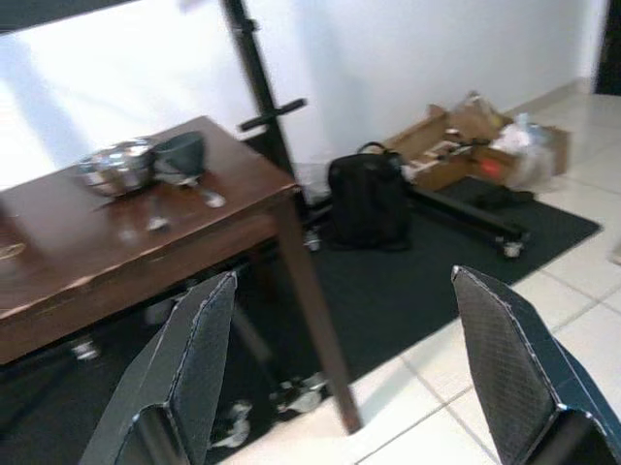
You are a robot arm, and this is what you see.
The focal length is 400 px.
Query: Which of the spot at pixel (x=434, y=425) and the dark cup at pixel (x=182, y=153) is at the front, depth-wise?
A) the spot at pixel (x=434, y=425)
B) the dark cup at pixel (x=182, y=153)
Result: B
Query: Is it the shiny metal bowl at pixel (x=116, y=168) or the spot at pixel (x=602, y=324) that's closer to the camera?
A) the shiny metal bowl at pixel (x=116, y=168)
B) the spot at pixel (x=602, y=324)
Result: A
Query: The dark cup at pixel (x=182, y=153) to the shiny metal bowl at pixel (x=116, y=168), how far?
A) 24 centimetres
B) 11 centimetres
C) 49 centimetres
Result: B
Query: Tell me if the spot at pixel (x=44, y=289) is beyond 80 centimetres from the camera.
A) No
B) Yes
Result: A
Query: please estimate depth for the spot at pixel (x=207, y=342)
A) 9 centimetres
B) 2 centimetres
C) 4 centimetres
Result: A
